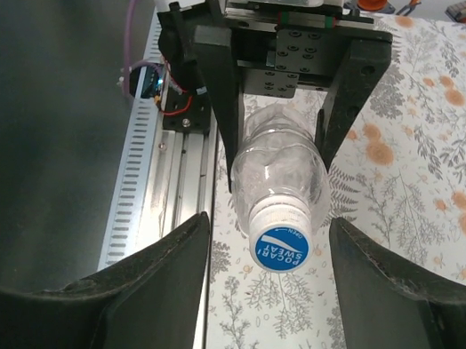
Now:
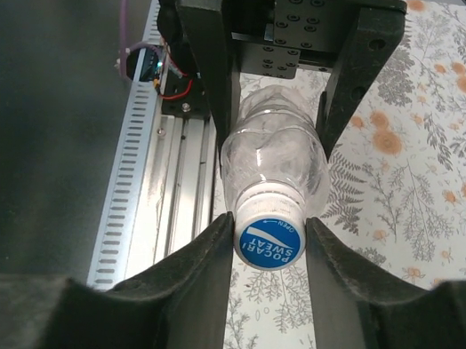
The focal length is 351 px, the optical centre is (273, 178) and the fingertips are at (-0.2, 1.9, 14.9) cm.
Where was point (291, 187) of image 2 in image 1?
[297, 198]
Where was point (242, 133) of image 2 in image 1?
[250, 152]
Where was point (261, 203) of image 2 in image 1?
[272, 214]
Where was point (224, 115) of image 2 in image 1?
[232, 134]
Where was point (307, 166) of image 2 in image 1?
[308, 178]
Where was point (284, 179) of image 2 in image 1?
[289, 192]
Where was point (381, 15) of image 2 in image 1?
[370, 46]
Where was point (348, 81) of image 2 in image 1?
[343, 101]
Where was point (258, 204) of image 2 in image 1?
[270, 215]
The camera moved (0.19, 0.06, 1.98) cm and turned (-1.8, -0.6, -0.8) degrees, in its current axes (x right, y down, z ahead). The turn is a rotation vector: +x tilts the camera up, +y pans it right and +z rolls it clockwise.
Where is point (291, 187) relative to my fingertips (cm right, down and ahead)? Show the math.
Match in image 1: (297, 198)
Lens distortion: small
Without the rotation = (297, 198) rotated by (1.8, 0.6, 0.8) degrees = (300, 187)
Parallax in x = 300 − 291 = 9 px, too small to triangulate
Estimated depth ≈ 15.8 cm
Right of the camera = (x − centre x) × depth / focal length = (291 − 273) × 15.8 / 351 = 0.8 cm
Down from the camera = (y − centre y) × depth / focal length = (187 − 178) × 15.8 / 351 = 0.4 cm
From the fingertips = (right, down, depth) − fingertips = (0.8, 0.4, 15.8) − (-0.2, 1.9, 14.9) = (1.0, -1.5, 0.9) cm
Between the fingers? no
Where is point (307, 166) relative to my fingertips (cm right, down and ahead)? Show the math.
Match in image 1: (308, 178)
Lens distortion: small
Without the rotation = (308, 178) rotated by (1.8, 0.6, 0.8) degrees = (312, 167)
Parallax in x = 312 − 307 = 5 px, too small to triangulate
Estimated depth ≈ 17.5 cm
Right of the camera = (x − centre x) × depth / focal length = (307 − 273) × 17.5 / 351 = 1.7 cm
Down from the camera = (y − centre y) × depth / focal length = (166 − 178) × 17.5 / 351 = -0.6 cm
From the fingertips = (right, down, depth) − fingertips = (1.7, -0.6, 17.5) − (-0.2, 1.9, 14.9) = (1.9, -2.5, 2.6) cm
Between the fingers? no
